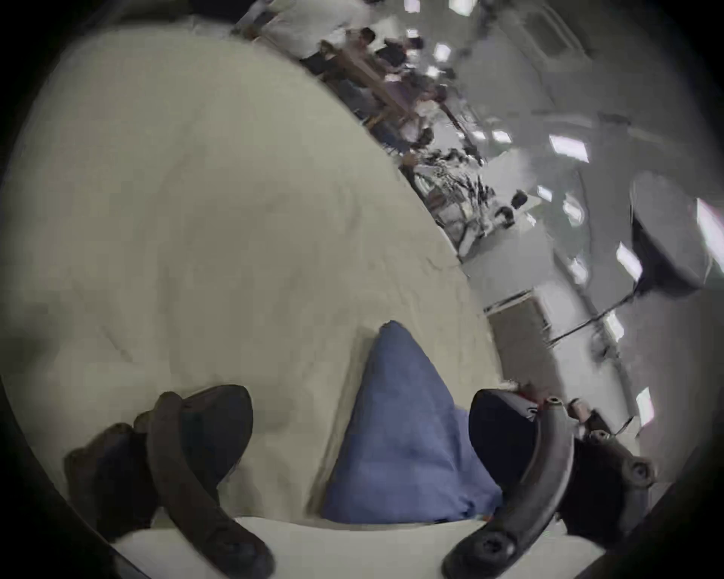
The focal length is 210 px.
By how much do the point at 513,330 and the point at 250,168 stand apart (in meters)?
1.47

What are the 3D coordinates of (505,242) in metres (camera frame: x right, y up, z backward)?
(2.188, 0.735, -2.777)

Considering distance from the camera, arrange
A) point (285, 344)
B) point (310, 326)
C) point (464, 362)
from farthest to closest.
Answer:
point (464, 362), point (310, 326), point (285, 344)

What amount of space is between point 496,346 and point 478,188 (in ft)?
6.34

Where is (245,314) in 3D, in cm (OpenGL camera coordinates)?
(-6.4, -1.4, -10.5)

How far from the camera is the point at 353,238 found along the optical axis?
235mm

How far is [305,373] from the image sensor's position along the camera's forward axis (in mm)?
121

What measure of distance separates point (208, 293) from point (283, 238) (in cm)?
7.5

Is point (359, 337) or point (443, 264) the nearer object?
point (359, 337)

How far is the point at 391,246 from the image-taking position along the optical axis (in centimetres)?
32.1

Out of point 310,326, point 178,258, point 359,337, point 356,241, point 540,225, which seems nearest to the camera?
point 178,258

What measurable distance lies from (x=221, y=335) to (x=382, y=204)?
365 mm

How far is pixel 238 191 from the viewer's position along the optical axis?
131mm

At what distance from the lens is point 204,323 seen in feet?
0.28

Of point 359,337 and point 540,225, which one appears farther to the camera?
point 540,225

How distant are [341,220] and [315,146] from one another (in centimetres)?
14.8

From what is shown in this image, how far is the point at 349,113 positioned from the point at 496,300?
3615mm

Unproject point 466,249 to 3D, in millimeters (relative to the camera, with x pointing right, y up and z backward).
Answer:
(1361, 534, -2576)

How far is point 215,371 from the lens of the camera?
0.265 ft

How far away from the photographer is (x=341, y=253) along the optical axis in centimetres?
20.6

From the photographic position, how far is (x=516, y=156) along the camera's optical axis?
3982 millimetres

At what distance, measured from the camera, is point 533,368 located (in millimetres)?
869

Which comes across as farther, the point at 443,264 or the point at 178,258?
the point at 443,264
